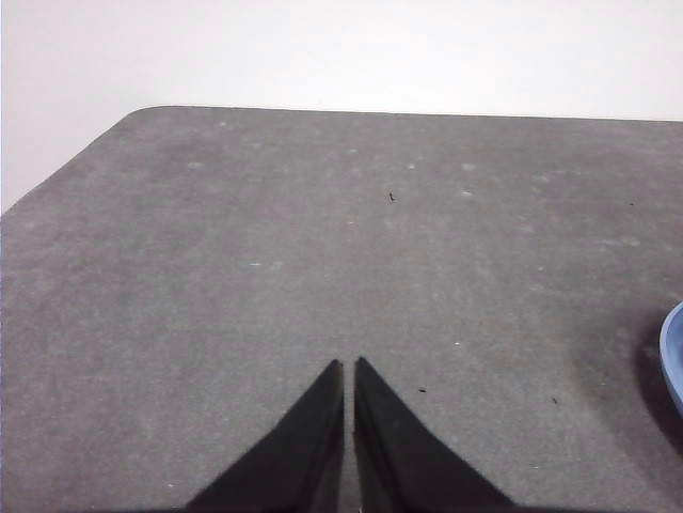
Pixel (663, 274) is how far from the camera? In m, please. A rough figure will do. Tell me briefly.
Pixel (663, 274) has a depth from the camera of 0.38 m.

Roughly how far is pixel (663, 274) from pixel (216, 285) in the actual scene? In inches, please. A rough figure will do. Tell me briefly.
Pixel (663, 274) and pixel (216, 285) are 13 in apart.

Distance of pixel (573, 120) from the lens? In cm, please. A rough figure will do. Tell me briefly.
Looking through the camera, pixel (573, 120) is about 70 cm away.

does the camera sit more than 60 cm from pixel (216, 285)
No

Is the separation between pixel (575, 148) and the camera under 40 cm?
No

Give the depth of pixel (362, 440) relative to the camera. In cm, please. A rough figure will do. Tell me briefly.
The range from the camera to pixel (362, 440) is 11 cm.

